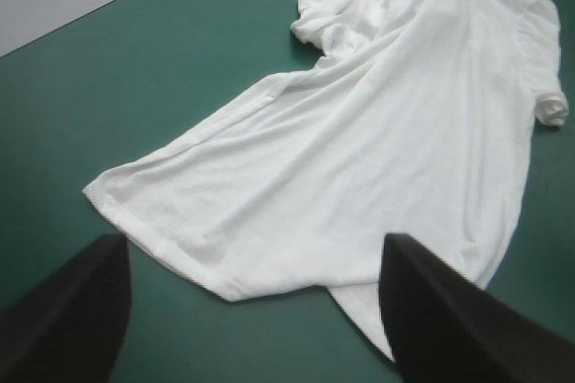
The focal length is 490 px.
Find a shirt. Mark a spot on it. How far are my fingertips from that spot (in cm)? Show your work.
Where the fingertips would meet: pixel (260, 267), depth ≈ 12.0 cm
Shirt: pixel (377, 153), depth ≈ 56.2 cm
Ahead = object depth − fingertip depth = 56.2 − 12.0 = 44.2 cm
Right of the fingertips ≈ 14.0 cm
Down from the fingertips ≈ -1.4 cm
Distance = √(ahead² + right² + down²) = √(44.2² + 14.0² + (-1.4)²) = 46.4 cm
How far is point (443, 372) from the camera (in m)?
0.09
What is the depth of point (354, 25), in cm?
66.6
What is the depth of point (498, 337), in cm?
7.4
